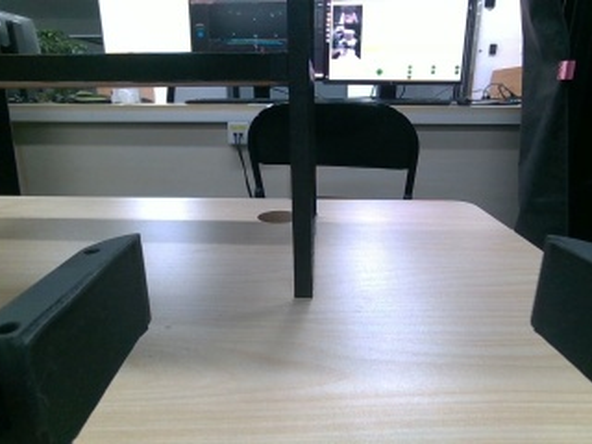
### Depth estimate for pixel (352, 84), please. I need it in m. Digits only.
1.76

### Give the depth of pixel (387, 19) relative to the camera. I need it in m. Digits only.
1.66

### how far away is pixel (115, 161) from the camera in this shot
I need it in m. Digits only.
1.59

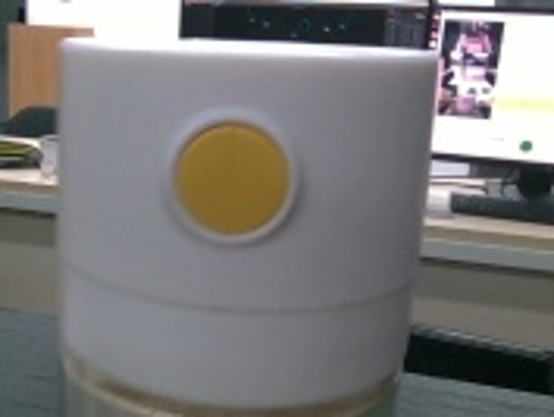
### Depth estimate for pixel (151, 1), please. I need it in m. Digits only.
3.42

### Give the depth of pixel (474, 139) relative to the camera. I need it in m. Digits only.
1.66

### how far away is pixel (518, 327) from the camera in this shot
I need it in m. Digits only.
1.40

